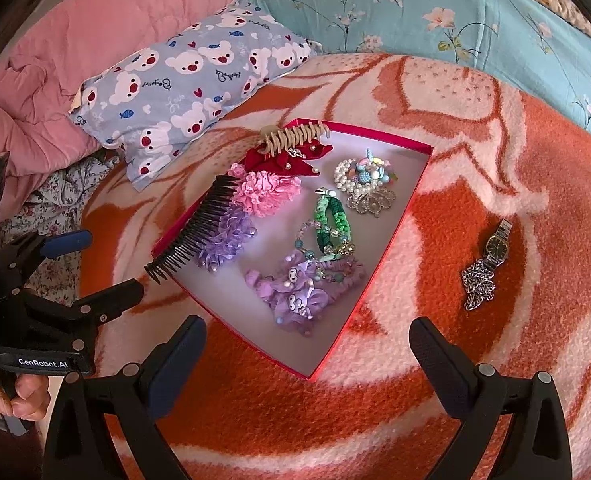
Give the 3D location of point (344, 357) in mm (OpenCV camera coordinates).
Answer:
(37, 89, 171)

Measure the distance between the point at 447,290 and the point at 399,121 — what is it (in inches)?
10.78

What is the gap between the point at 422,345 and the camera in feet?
0.286

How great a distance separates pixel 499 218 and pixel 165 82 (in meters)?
0.572

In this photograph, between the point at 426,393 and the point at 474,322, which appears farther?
the point at 474,322

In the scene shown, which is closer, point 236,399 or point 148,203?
point 236,399

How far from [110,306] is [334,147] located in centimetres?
31.3

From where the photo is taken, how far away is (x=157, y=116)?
14.21 inches

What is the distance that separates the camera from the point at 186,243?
0.232 meters

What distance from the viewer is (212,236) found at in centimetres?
23.0

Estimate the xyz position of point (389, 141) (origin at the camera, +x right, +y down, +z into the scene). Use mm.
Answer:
(122, -131, 289)

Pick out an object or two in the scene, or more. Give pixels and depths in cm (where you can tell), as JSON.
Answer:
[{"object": "silver chain", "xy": [479, 287]}, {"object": "wristwatch", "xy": [496, 245], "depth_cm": 19.9}]

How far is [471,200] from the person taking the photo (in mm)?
237

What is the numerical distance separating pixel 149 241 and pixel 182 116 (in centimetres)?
26.1

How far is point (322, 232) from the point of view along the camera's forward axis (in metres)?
0.221

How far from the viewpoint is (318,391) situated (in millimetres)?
158

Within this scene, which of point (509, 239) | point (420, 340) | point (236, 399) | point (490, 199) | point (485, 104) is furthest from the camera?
point (485, 104)

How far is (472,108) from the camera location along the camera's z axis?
0.303 metres
